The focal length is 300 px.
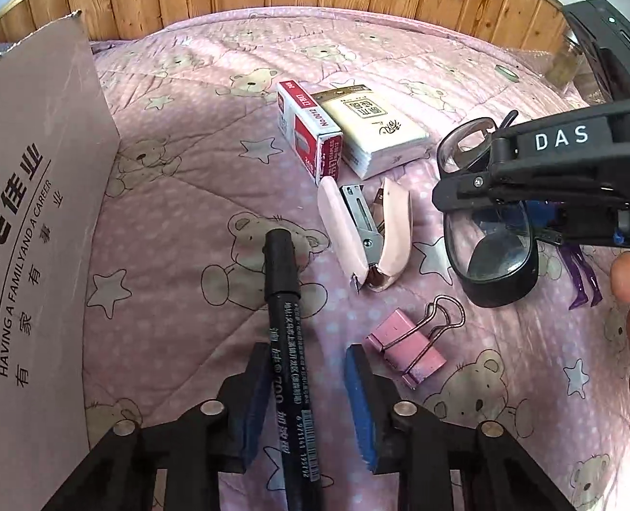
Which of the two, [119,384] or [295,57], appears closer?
[119,384]

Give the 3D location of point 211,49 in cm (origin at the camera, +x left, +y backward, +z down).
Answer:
(12.5, -28.6, -25.9)

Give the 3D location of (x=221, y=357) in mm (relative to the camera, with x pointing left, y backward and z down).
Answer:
(40, -118, 44)

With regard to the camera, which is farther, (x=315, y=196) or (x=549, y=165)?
(x=315, y=196)

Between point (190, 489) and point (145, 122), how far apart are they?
25.7 centimetres

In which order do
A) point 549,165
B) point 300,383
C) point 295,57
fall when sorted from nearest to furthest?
point 549,165, point 300,383, point 295,57

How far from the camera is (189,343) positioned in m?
0.120

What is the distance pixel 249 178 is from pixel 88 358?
0.137 metres

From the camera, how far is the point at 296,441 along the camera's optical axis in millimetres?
93

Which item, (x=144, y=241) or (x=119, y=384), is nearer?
(x=119, y=384)

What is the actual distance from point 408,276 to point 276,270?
6.7 centimetres

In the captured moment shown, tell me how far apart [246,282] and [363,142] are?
102 millimetres

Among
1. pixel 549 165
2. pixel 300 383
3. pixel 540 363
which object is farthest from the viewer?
pixel 540 363

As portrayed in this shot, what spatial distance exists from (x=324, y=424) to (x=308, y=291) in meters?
0.061

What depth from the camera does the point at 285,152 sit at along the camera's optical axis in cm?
18.7

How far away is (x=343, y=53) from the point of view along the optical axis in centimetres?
29.3

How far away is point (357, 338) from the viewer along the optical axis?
0.419 feet

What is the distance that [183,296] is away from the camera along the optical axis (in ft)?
0.429

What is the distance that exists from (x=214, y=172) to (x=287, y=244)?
0.077 meters

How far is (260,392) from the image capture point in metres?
0.087

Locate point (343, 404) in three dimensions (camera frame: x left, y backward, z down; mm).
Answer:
(-12, -112, 62)

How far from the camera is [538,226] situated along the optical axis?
13.8 centimetres

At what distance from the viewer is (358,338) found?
0.128m
